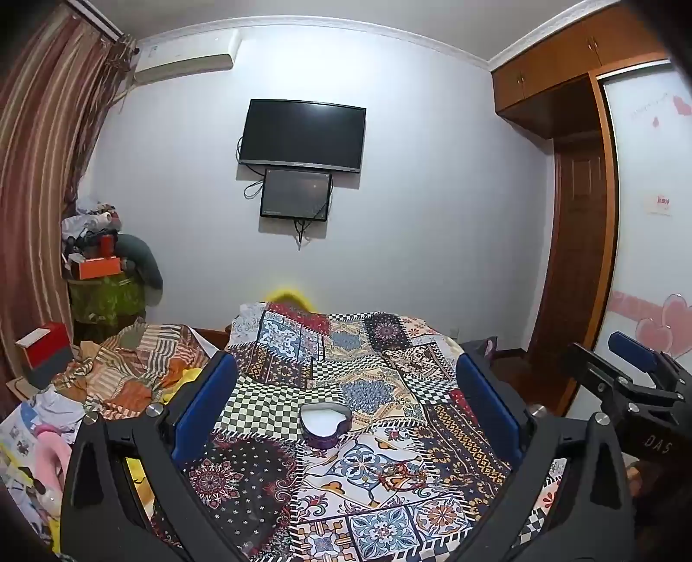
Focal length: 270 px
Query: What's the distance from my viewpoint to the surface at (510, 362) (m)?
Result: 1.95
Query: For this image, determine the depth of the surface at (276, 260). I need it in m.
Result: 1.61
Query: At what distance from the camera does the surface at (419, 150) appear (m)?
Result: 1.59
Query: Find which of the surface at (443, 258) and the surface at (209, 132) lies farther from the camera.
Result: surface at (443, 258)
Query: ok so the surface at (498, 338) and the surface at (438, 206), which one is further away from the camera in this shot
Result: surface at (498, 338)
